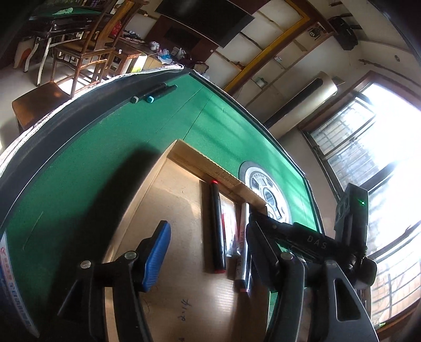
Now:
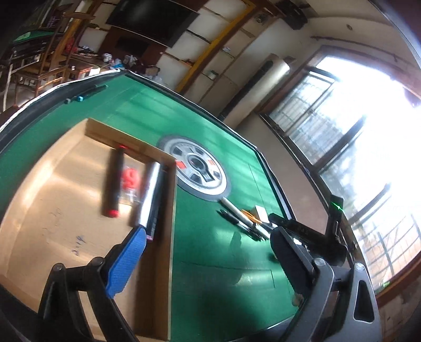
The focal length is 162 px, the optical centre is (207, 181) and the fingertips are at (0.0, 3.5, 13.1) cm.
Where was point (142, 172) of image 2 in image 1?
[235, 215]
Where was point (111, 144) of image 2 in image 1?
[201, 176]
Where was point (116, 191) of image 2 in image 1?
[219, 241]
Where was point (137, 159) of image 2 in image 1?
[228, 197]
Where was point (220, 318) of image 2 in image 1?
out of view
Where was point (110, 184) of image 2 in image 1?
[212, 232]
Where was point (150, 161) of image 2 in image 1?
[240, 201]
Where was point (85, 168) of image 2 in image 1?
[182, 208]
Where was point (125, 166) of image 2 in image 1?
[222, 208]
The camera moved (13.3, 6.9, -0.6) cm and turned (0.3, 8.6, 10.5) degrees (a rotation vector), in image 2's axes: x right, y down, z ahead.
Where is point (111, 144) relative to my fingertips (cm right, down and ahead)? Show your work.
In image 1: (201, 176)
Lens distortion: too large to triangulate
Estimated depth ~ 26.3 cm
Right of the camera ~ -18.3 cm
Down from the camera ~ -7.0 cm
From the fingertips = (right, down, depth) - fingertips = (-18.3, -7.0, 26.3) - (0.0, 3.5, 13.1) = (-18.3, -10.5, 13.2) cm
Between the fingers? no
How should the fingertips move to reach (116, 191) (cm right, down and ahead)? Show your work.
In image 1: (219, 241)
Lens distortion: too large to triangulate
Estimated depth ~ 20.6 cm
Right of the camera ~ -13.2 cm
Down from the camera ~ 1.4 cm
From the fingertips = (right, down, depth) - fingertips = (-13.2, 1.4, 20.6) - (0.0, 3.5, 13.1) = (-13.2, -2.1, 7.5) cm
Between the fingers? no
